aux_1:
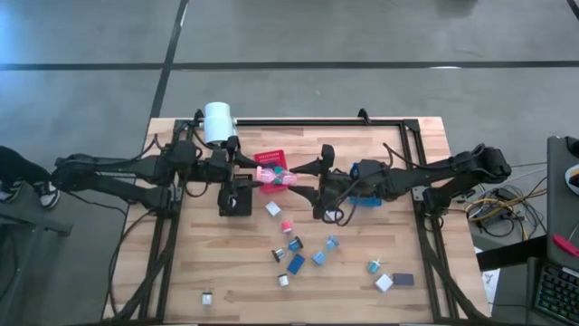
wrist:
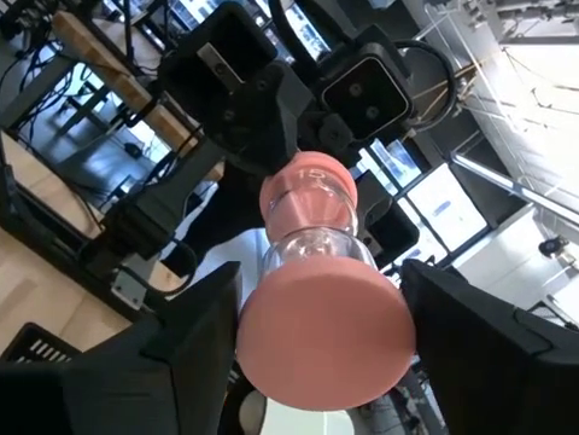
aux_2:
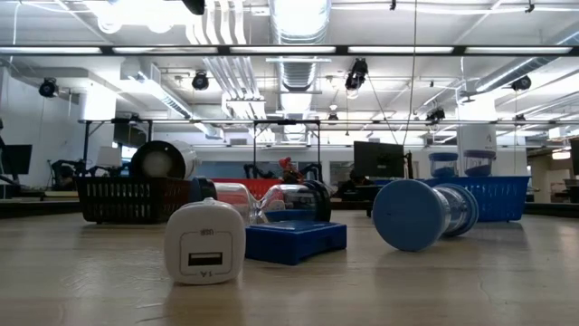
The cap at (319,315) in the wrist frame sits 91 millimetres from the camera.
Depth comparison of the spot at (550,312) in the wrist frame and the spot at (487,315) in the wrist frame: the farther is the spot at (550,312) in the wrist frame.
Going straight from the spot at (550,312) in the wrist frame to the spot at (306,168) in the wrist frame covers 4202 millimetres.
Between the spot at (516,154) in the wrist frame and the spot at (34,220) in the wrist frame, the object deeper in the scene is the spot at (516,154) in the wrist frame.
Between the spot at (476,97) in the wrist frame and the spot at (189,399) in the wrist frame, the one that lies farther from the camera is the spot at (476,97) in the wrist frame.
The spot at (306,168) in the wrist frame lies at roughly 160 millimetres from the camera.
